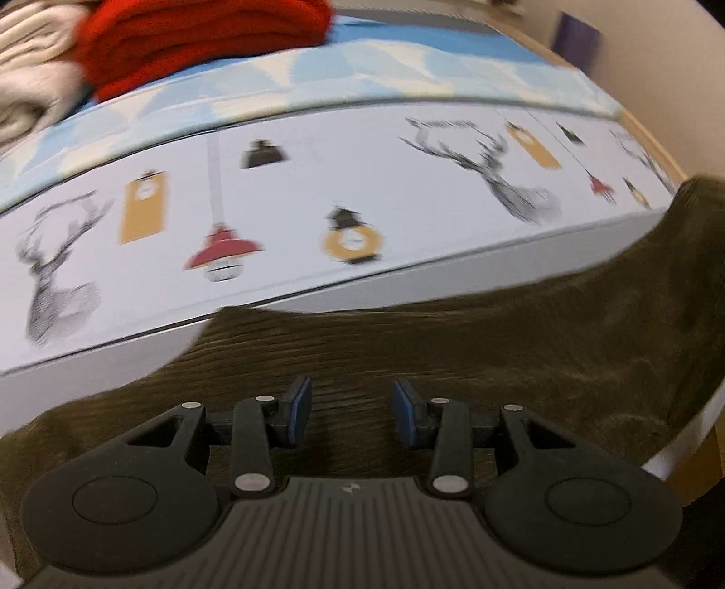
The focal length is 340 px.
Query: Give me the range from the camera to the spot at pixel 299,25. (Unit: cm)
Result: 52.2
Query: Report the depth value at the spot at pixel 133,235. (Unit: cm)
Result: 32.4
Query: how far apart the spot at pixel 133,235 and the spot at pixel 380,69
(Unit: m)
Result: 0.544
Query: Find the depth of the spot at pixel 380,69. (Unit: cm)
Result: 55.2
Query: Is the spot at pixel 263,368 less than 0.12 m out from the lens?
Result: no
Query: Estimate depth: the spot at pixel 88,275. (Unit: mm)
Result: 294
